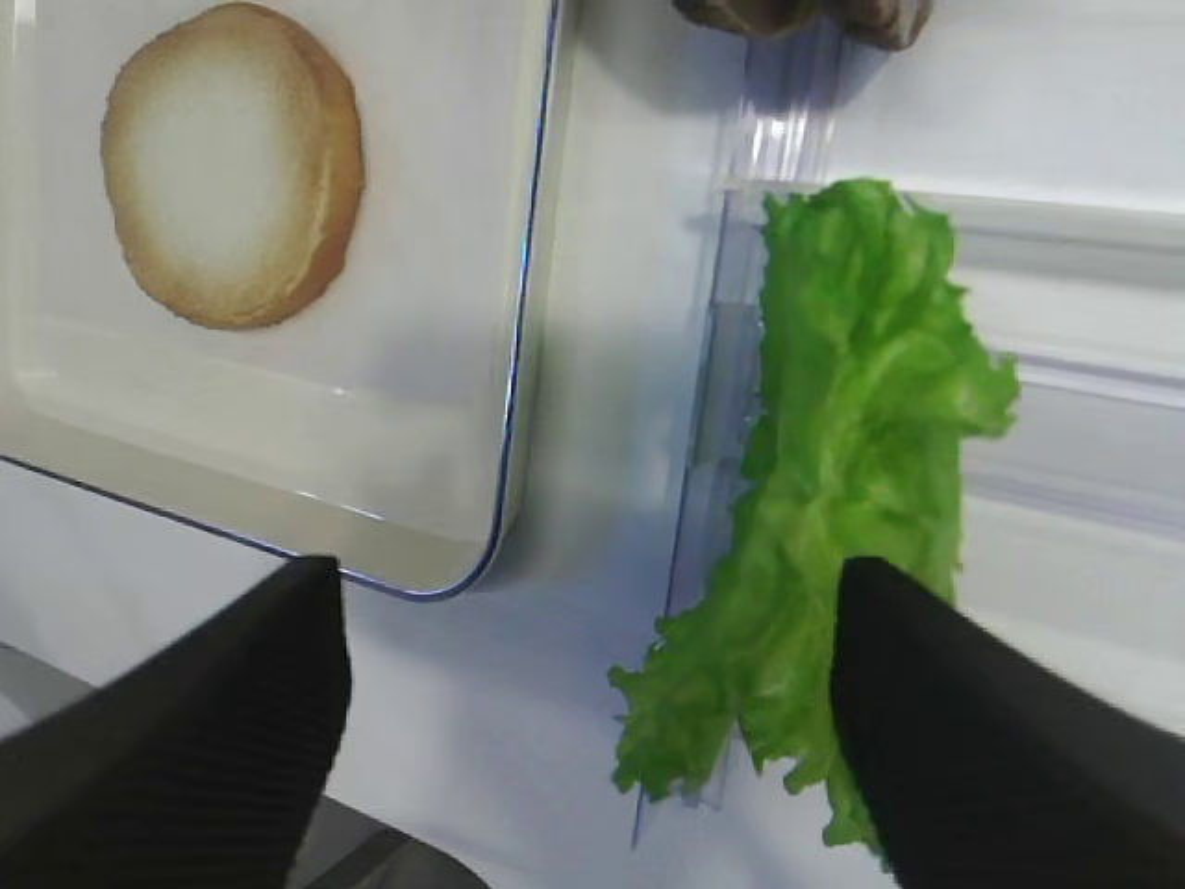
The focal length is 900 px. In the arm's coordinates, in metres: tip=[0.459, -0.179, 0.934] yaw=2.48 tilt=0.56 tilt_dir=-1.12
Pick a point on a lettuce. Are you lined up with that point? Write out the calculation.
Lettuce: pixel (860, 482)
Where the gripper would land: (823, 462)
Offset right in the image ≈ 0.025 m
Offset up in the image ≈ 0.012 m, after correcting for the viewing angle (in raw pixels, the point is below the landing spot)
Image right, in the arm's axes = (cos(yaw), sin(yaw)) = (cos(2.48), sin(2.48)) = (-0.789, 0.614)
Image up, in the arm's axes = (-sin(yaw), cos(yaw)) = (-0.614, -0.789)
Move = offset right * image right + offset up * image up = 0.025 * (-0.789, 0.614) + 0.012 * (-0.614, -0.789) = (-0.027, 0.006) m
New position = tip + move = (0.459, -0.179) + (-0.027, 0.006) = (0.432, -0.173) m
Distance to move = sqrt((-0.027)^2 + 0.006^2) = 0.028 m
Lined up (within 0.02 m)? 0.028 >= 0.02, so no
